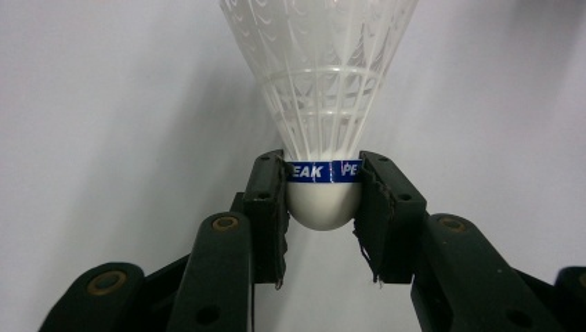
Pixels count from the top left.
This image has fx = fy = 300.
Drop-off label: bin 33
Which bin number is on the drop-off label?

The drop-off label says bin 33.

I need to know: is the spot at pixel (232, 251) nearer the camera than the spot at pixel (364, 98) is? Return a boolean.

True

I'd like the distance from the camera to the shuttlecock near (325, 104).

I'd say 81 millimetres.

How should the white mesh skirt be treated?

Avoid squeezing or bending it, since the thin mesh could deform.

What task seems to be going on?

A black two-fingered gripper is gripping a white shuttlecock by its rounded base.

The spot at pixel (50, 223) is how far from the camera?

I'd estimate 152 millimetres.

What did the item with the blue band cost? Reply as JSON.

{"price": null, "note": "can't tell from the photo"}

